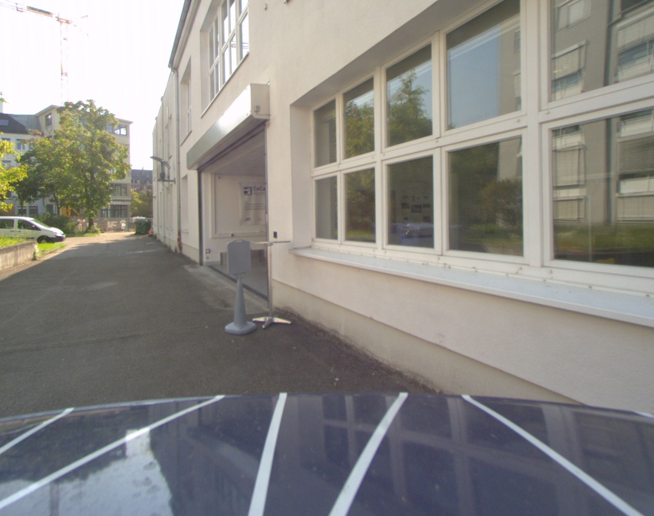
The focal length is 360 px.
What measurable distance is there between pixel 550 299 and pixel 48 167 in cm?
5123

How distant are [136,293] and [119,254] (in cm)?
1027

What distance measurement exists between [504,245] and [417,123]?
3.95m

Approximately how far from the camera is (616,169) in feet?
25.6

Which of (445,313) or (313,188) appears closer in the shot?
(445,313)

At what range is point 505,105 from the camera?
172 inches

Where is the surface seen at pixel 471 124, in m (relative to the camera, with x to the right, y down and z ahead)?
(2.05, -1.95, 5.26)

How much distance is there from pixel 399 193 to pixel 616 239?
458cm

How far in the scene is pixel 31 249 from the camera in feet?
43.0

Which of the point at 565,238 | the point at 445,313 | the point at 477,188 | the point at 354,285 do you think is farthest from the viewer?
the point at 477,188

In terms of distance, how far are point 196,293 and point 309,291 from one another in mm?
4404

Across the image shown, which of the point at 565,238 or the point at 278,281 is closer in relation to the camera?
the point at 565,238

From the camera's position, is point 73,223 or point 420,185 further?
point 73,223

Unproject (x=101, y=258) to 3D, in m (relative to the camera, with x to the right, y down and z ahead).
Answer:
(-10.15, 0.07, 14.91)

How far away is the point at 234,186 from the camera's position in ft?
38.4

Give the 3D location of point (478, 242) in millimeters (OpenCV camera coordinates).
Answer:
(2918, -344, 7461)

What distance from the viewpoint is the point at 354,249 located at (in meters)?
6.48

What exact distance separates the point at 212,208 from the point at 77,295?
4.74 metres

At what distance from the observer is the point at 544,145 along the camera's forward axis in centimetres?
234

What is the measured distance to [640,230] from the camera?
25.3ft

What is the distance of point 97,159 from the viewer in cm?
3323

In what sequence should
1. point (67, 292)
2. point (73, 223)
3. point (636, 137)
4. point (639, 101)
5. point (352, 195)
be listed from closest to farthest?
point (636, 137) → point (639, 101) → point (352, 195) → point (67, 292) → point (73, 223)

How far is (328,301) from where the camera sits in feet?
14.0
